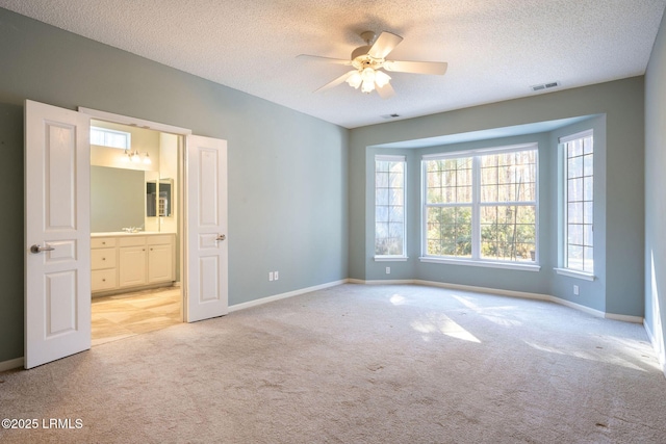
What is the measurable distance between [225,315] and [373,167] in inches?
144

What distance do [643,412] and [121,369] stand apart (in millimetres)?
3656

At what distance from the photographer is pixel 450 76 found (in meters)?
4.27

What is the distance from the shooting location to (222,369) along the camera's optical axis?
9.56 feet

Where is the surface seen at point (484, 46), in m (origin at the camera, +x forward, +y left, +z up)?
(3.51, -1.44, 1.67)

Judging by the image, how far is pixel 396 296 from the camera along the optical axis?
5562 mm

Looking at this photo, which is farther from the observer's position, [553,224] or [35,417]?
[553,224]

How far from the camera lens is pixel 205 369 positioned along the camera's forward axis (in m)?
2.92

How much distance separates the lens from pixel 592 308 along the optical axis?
4598mm

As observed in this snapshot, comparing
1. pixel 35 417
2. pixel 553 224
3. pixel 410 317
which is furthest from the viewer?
pixel 553 224

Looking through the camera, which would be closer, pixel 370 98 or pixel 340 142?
pixel 370 98

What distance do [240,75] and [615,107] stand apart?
440cm

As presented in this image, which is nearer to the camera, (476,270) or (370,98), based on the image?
(370,98)

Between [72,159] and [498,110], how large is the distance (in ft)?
16.9

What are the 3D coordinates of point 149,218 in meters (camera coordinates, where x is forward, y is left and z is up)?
(6.80, 3.38, 0.06)

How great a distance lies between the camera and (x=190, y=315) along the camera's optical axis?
13.8 ft

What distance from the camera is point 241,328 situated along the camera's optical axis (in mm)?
4016

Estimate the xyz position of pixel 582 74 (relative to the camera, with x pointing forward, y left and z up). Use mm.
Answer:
(4191, -2831, 1678)

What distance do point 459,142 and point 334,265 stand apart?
9.78 feet

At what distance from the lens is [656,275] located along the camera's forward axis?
340cm

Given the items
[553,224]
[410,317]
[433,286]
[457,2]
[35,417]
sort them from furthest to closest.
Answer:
1. [433,286]
2. [553,224]
3. [410,317]
4. [457,2]
5. [35,417]

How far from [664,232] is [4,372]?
531 centimetres

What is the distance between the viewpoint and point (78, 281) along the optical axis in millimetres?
3232
